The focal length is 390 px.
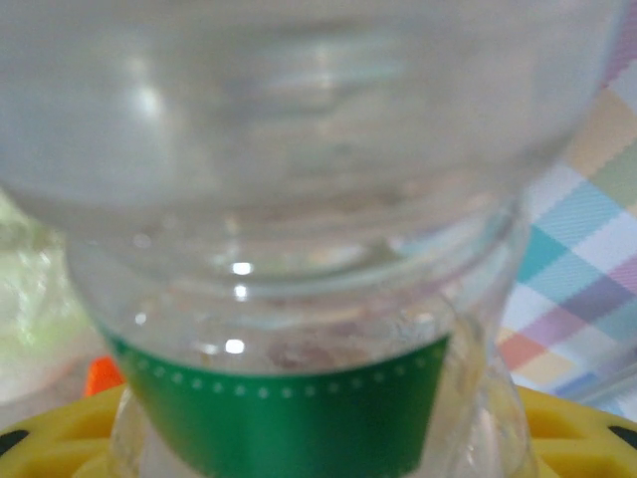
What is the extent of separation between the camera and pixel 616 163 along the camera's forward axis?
505mm

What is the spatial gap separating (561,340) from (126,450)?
2.756ft

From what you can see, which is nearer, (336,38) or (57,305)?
(336,38)

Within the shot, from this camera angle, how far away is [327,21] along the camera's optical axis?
0.195m

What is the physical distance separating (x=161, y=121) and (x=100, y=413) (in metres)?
0.147

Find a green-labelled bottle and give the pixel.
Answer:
[289, 423]

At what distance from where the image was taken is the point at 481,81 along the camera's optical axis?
0.253 meters

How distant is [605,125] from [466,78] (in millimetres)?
352

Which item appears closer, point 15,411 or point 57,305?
point 57,305

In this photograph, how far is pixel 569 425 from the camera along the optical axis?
0.066 meters

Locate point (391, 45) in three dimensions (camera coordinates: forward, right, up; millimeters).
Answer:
(214, 43, 107)

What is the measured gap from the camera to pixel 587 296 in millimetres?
650

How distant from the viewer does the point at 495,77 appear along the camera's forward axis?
0.259 metres

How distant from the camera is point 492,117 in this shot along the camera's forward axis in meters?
0.273

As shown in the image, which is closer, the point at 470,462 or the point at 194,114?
the point at 470,462

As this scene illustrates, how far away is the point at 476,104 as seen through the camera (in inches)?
10.22

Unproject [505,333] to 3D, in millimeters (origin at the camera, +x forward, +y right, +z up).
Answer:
(713, 353, -170)

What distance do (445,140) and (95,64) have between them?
0.679 ft
